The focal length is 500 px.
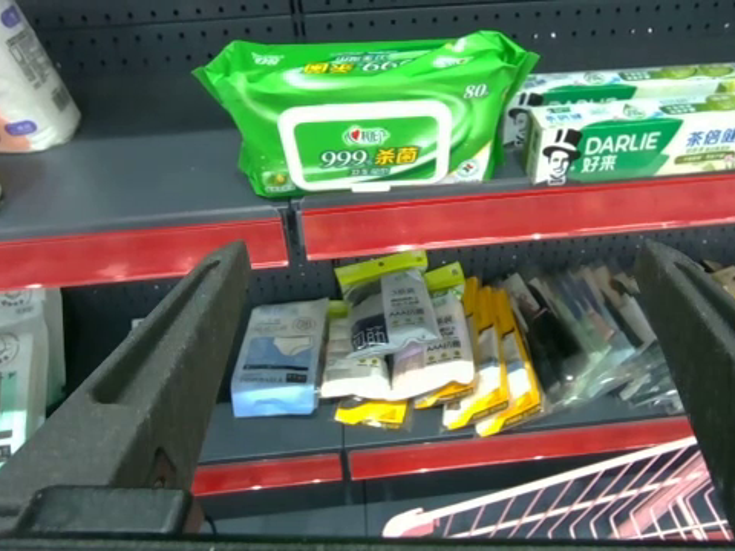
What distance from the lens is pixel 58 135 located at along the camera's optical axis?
0.490 meters

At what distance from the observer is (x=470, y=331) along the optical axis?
2.592 ft

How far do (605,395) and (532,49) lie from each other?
70.6 centimetres

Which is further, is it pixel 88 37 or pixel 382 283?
pixel 382 283

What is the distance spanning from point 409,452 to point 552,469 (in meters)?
0.338

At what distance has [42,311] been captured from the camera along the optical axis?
791mm

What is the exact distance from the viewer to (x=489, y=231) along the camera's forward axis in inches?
16.48

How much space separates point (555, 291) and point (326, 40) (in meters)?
0.549

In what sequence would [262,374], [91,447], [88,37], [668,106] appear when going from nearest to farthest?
[91,447], [668,106], [88,37], [262,374]

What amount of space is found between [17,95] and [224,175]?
0.197 metres

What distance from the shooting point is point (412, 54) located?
1.156 feet

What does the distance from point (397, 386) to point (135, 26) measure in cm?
56.0

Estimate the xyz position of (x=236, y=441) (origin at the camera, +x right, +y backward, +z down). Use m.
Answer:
(-0.200, -0.787, 0.257)

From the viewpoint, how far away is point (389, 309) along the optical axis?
75.8cm

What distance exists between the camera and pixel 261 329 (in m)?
0.810

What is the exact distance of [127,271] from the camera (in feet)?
1.361

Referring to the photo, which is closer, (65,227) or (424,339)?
(65,227)

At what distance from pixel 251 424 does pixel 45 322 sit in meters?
0.346

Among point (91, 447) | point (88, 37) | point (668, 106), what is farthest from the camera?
point (88, 37)

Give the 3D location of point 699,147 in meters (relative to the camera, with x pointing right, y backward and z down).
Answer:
(0.262, -0.377, -0.101)

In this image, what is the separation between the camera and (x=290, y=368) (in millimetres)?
763

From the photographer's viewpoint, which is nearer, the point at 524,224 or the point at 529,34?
the point at 524,224

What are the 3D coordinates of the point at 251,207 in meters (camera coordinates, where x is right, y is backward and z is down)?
(-0.090, -0.402, -0.054)
